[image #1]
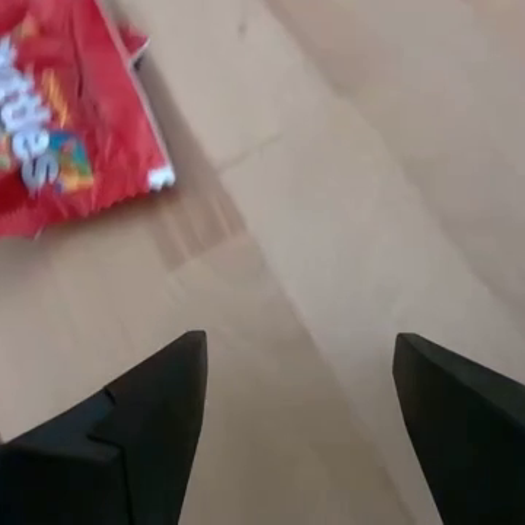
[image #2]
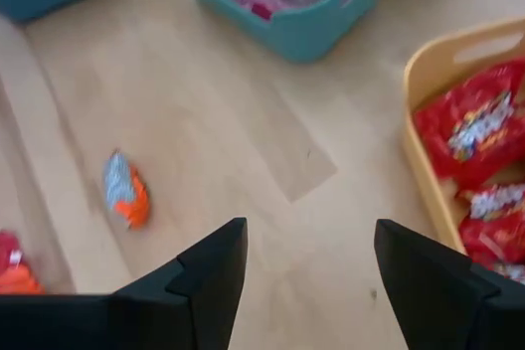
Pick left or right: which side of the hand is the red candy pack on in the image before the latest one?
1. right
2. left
2
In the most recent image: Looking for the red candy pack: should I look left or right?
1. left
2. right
2
